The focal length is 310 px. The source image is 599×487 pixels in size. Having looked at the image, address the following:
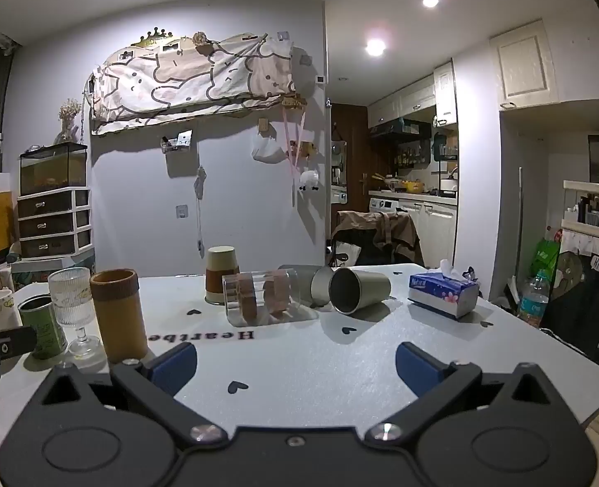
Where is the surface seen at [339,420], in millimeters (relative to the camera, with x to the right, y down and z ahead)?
(41, 176, 271)

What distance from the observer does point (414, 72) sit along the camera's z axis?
7.128ft

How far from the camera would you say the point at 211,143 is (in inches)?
50.56

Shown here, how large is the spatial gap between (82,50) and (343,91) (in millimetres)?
2490

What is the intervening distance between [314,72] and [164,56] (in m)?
0.714

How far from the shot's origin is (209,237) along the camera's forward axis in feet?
4.468

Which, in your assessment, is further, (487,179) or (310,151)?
(487,179)

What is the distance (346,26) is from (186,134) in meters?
1.233

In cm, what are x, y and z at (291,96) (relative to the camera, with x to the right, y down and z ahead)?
(-3.3, -65.3, 125.6)

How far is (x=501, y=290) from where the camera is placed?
5.336 ft

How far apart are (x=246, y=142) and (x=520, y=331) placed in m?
1.242

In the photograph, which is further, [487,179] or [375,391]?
[487,179]

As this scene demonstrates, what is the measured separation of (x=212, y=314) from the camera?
535mm

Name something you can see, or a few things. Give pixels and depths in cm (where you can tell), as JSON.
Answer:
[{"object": "clear glass cup", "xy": [260, 297]}, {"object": "steel cup", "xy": [359, 290], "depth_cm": 54.7}, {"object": "grey metal cup", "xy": [316, 284], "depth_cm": 55.9}, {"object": "tissue pack", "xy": [443, 293], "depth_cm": 50.5}]

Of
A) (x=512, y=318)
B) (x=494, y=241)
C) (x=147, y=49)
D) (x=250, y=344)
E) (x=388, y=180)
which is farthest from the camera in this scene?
(x=388, y=180)

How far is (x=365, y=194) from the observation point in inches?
140.47

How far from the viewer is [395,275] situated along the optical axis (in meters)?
0.759

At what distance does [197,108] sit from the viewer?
1.207 meters
